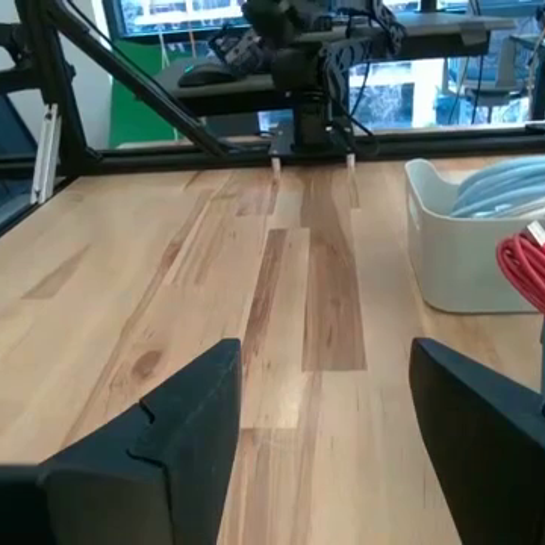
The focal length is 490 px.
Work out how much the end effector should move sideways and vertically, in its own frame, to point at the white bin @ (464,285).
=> Right by 11.9 cm and down by 7.8 cm.
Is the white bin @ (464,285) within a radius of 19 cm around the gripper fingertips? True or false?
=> False.
